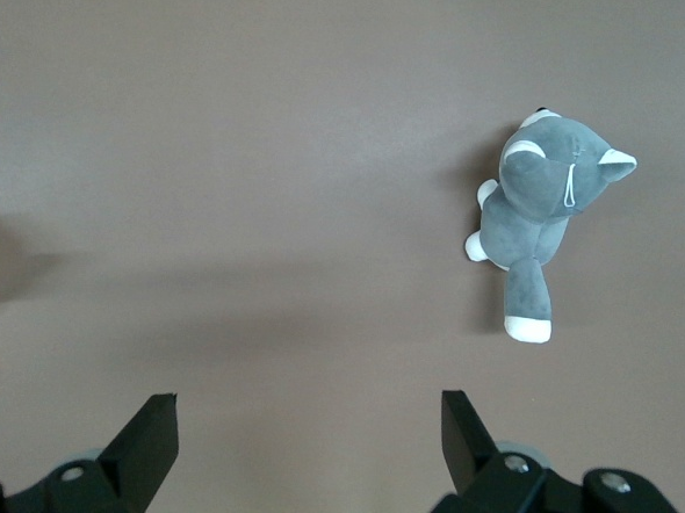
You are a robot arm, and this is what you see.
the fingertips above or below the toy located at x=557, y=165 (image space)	Below.
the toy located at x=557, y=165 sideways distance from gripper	24.2 cm to the right.
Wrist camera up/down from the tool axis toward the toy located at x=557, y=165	Up.
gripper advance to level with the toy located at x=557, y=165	31.5 cm.
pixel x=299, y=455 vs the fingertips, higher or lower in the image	Lower.
